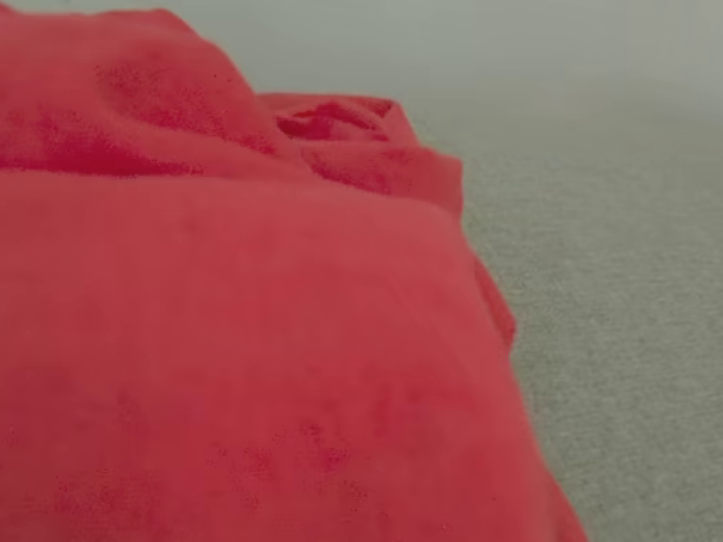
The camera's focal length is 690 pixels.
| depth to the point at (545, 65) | 23.0 inches |
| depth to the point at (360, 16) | 20.4 inches |
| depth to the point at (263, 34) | 20.1 inches |
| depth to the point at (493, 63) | 22.5 inches |
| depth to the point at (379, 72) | 21.9 inches |
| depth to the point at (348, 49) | 21.1 inches |
